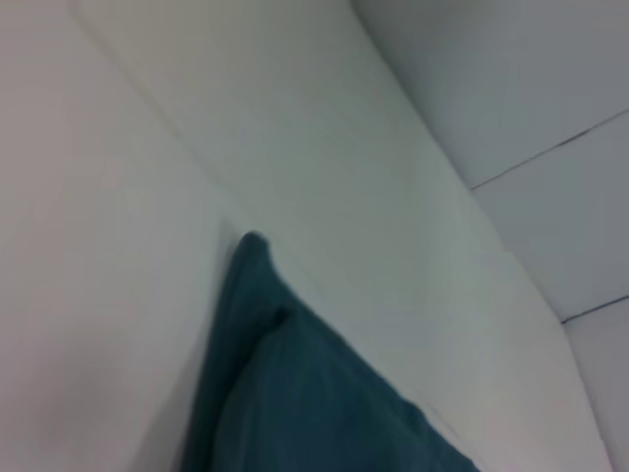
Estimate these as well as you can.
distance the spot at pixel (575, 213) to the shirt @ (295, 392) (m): 0.855
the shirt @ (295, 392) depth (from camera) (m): 0.301
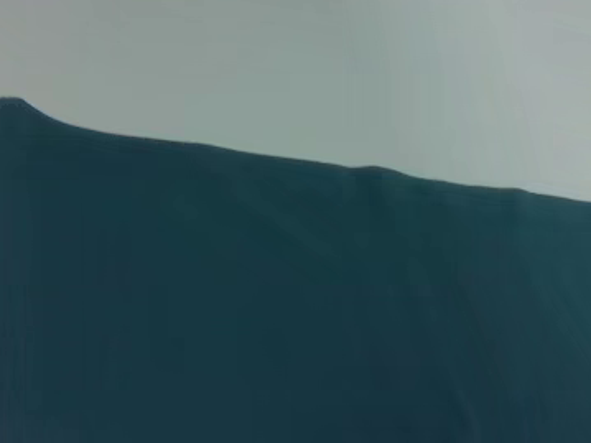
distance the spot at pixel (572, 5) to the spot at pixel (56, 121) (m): 0.441
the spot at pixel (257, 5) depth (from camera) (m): 0.574
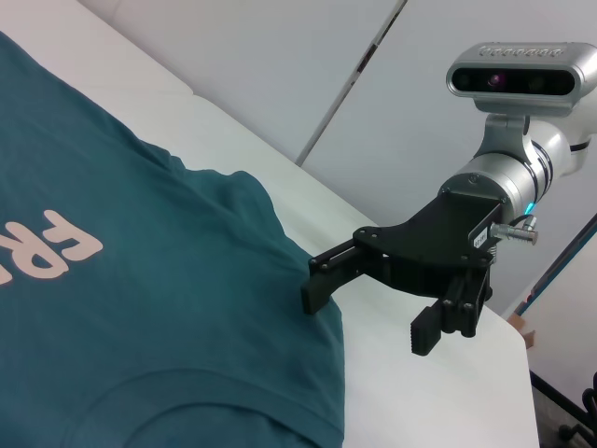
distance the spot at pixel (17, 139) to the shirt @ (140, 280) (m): 0.165
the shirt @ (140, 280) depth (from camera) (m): 0.383
